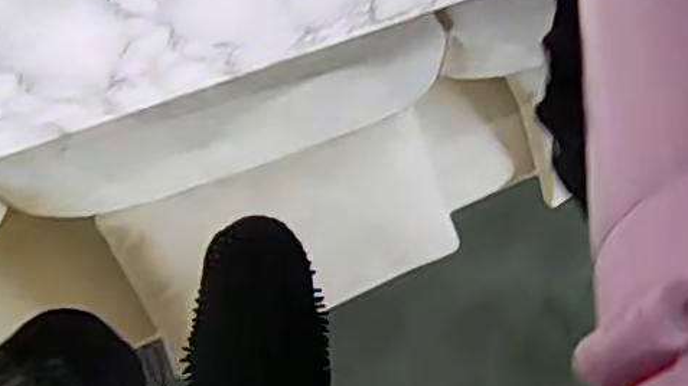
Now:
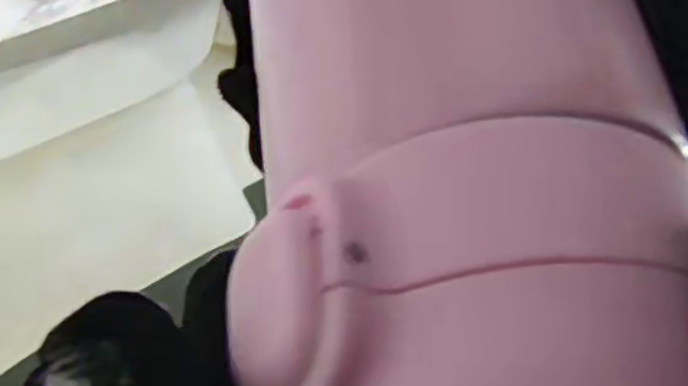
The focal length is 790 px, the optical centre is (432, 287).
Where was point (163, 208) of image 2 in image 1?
[379, 224]
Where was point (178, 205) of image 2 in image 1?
[392, 219]
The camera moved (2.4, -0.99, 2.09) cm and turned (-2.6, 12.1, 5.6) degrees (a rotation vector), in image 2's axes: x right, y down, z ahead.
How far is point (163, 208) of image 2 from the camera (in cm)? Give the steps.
Same point in image 1: (379, 224)
Lens distortion: small
With the camera's turn undone = (379, 224) rotated by (2.6, -12.1, -5.6) degrees = (198, 199)
Shift in x = 198 - 163 = 35 px
Pixels from centre = 198 - 432 = -234 px
Depth = (focal length * move right - pixels from centre * move ahead) / shift = (790 * 2.4 - (-234) * 2.09) / 35 = (1896 - (-489.06)) / 35 = 2385.06 / 35 = 68.1 cm
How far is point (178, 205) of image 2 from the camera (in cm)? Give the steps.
Same point in image 1: (392, 219)
Lens distortion: small
With the camera's turn undone = (392, 219) rotated by (2.6, -12.1, -5.6) degrees = (211, 192)
Shift in x = 211 - 178 = 33 px
Pixels from centre = 211 - 432 = -221 px
Depth = (focal length * move right - pixels from centre * move ahead) / shift = (790 * 2.4 - (-221) * 2.09) / 33 = (1896 - (-461.89)) / 33 = 2357.89 / 33 = 71.5 cm
